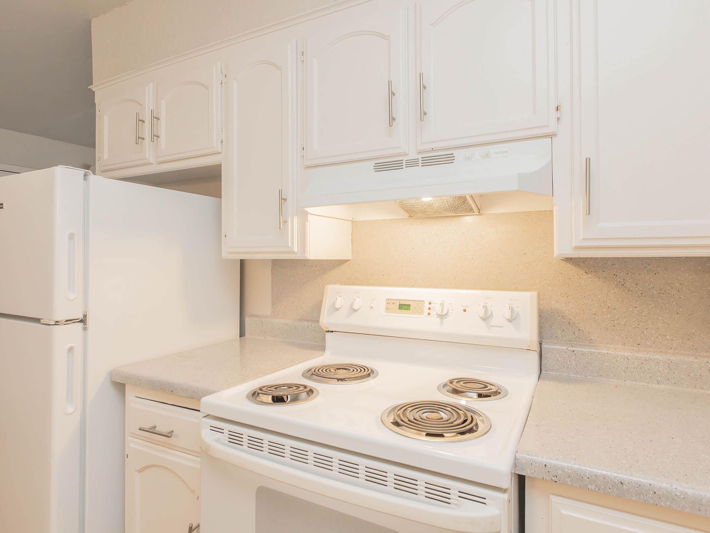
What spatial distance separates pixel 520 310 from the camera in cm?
131

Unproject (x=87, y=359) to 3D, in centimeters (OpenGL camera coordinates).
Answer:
(-94, -33, -144)

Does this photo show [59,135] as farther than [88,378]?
Yes

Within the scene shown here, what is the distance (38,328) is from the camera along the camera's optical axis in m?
1.40

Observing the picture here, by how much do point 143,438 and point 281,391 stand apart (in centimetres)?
67

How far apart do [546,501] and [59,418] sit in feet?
4.88

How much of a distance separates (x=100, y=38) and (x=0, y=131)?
2480 mm

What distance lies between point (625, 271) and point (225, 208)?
153cm

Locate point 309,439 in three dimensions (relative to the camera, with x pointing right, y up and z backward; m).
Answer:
(-0.11, -0.42, -0.97)

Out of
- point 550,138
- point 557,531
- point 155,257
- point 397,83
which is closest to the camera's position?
point 557,531

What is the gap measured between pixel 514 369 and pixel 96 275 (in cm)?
149

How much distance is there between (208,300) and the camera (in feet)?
6.20

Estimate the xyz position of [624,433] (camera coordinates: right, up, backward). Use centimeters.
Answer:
(62, -38, -90)

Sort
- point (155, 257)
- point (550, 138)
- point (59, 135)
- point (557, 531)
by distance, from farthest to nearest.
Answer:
point (59, 135) > point (155, 257) > point (550, 138) > point (557, 531)

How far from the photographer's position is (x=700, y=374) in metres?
1.19

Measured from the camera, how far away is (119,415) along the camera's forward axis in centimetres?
154

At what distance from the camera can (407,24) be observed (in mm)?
1335

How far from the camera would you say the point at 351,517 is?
908 mm

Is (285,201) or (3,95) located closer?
(285,201)

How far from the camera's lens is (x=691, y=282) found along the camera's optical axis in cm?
123

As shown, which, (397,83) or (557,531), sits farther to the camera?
(397,83)

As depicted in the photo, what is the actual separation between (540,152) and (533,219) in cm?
36

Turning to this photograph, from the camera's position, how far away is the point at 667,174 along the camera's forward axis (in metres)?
1.00
